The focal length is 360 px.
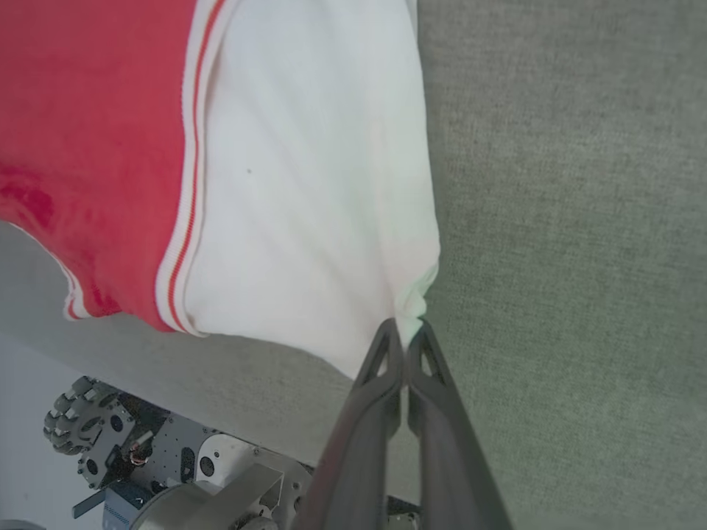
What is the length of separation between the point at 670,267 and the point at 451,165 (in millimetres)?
75

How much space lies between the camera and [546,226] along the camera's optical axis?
11.2 centimetres

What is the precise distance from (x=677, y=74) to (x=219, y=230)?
0.529 feet

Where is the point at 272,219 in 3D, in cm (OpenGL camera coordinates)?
(-2.9, 1.6, -13.8)

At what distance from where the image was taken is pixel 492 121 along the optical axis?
0.370ft

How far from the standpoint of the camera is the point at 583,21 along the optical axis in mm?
98

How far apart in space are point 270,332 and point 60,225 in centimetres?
12.1

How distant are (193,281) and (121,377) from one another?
0.369 ft

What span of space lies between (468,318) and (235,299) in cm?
9.4

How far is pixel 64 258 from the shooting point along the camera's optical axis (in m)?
0.190

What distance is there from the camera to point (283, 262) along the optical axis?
5.54 inches

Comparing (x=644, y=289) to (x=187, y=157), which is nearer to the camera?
(x=644, y=289)

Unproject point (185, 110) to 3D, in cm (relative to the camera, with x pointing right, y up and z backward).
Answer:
(-6.1, 5.7, -14.0)

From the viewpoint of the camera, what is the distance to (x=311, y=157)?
12.5cm

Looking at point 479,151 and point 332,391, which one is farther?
point 332,391

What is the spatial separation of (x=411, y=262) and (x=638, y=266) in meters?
0.071

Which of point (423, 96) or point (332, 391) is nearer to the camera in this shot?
point (423, 96)

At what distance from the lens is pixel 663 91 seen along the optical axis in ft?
0.305

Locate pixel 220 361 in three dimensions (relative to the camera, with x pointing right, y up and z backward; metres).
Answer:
(-0.064, -0.048, -0.188)

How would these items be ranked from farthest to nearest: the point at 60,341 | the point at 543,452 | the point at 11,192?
the point at 60,341 → the point at 11,192 → the point at 543,452

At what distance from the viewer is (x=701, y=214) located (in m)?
0.094

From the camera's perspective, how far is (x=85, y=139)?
16.8 cm

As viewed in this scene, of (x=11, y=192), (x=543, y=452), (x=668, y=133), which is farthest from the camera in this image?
(x=11, y=192)
